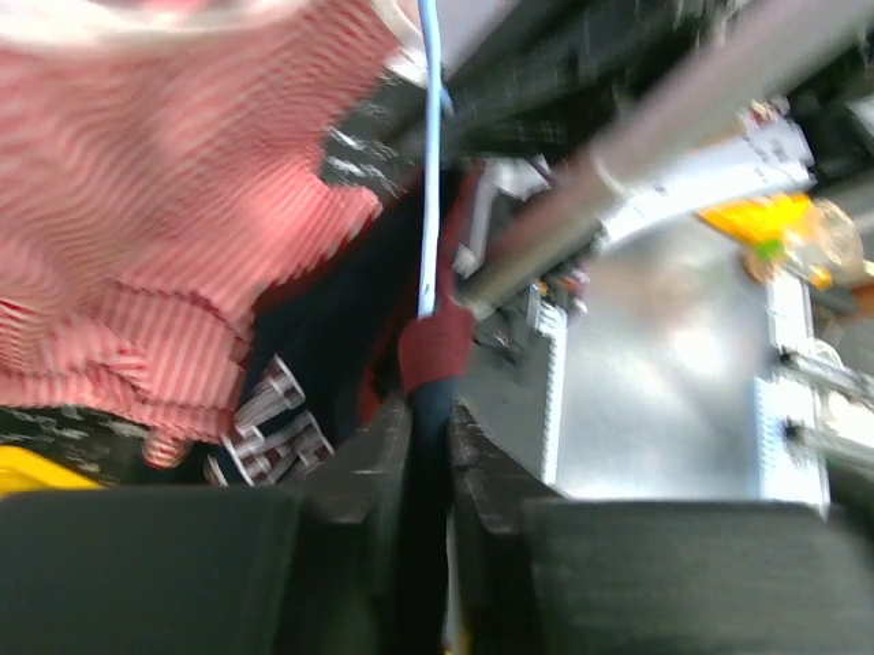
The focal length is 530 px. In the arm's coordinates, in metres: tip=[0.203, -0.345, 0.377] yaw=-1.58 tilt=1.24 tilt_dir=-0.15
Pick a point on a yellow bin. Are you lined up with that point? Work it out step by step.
Yellow bin: pixel (25, 471)
Where the gripper would land if lowered vertically: (279, 482)
Error right in the image ≈ -0.170 m
Error up in the image ≈ -0.004 m
Image right, in the arm's axes = (cos(yaw), sin(yaw)) = (cos(-1.58), sin(-1.58)) = (-0.009, -1.000)
Image up, in the arm's axes = (-sin(yaw), cos(yaw)) = (1.000, -0.009)
Move = error right * image right + error up * image up = -0.170 * (-0.009, -1.000) + (-0.004) * (1.000, -0.009) = (-0.002, 0.170) m
Goal = tip + move = (0.203, -0.345) + (-0.002, 0.170) = (0.201, -0.175) m
Length of the move = sqrt((-0.002)^2 + 0.170^2) = 0.170 m
Lined up (within 0.02 m)? 0.170 >= 0.02, so no
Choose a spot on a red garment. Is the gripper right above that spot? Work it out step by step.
Red garment: pixel (141, 324)
Where the gripper would land if lowered vertically: (279, 482)
Error right in the image ≈ -0.110 m
Error up in the image ≈ 0.083 m
Image right, in the arm's axes = (cos(yaw), sin(yaw)) = (cos(-1.58), sin(-1.58)) = (-0.009, -1.000)
Image up, in the arm's axes = (-sin(yaw), cos(yaw)) = (1.000, -0.009)
Move = error right * image right + error up * image up = -0.110 * (-0.009, -1.000) + 0.083 * (1.000, -0.009) = (0.084, 0.109) m
Goal = tip + move = (0.203, -0.345) + (0.084, 0.109) = (0.287, -0.236) m
Length of the move = sqrt(0.084^2 + 0.109^2) = 0.138 m
Lined up (within 0.02 m)? 0.138 >= 0.02, so no
